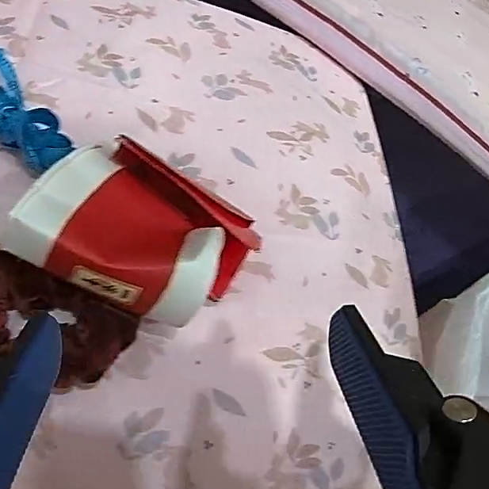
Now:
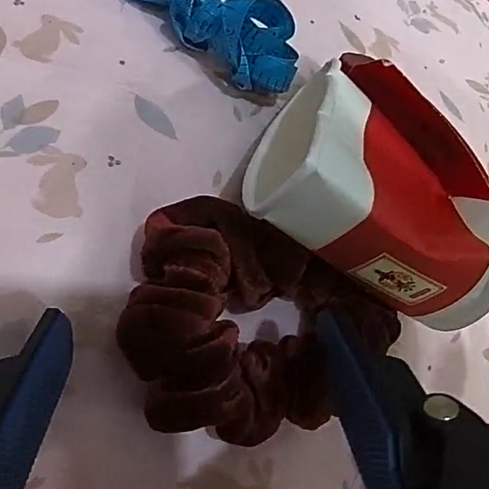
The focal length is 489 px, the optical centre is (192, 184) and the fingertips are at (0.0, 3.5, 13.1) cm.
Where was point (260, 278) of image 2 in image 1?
[25, 291]
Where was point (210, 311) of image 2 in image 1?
out of view
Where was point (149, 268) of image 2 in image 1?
out of view
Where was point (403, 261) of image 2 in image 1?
[95, 271]
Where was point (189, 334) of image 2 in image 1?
out of view
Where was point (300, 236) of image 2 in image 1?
[30, 260]
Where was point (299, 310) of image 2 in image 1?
[69, 312]
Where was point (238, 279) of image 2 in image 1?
[10, 291]
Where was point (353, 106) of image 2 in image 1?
[87, 174]
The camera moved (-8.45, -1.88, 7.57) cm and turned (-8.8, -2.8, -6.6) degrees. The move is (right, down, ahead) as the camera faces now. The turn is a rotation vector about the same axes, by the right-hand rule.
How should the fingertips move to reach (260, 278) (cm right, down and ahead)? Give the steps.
Match in image 1: (25, 291)
Lens distortion: too large to triangulate
Depth ≈ 13.2 cm
Right of the camera = (x − centre x) × depth / focal length = (260 − 192) × 13.2 / 489 = 1.8 cm
Down from the camera = (y − centre y) × depth / focal length = (278 − 184) × 13.2 / 489 = 2.5 cm
Offset = (right, down, depth) − fingertips = (1.8, 2.5, 13.2) − (0.0, 3.5, 13.1) = (1.8, -1.0, 0.1) cm
Would closing now pinch that exact spot? yes
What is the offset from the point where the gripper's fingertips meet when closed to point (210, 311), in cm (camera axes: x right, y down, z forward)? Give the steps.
Match in image 1: out of view, so can't triangulate
Depth ≈ 11.9 cm
Right of the camera = (x − centre x) × depth / focal length = (210 − 192) × 11.9 / 489 = 0.4 cm
Down from the camera = (y − centre y) × depth / focal length = (311 − 184) × 11.9 / 489 = 3.1 cm
Offset = (right, down, depth) − fingertips = (0.4, 3.1, 11.9) − (0.0, 3.5, 13.1) = (0.4, -0.4, -1.2) cm
Would closing now pinch that exact spot? yes
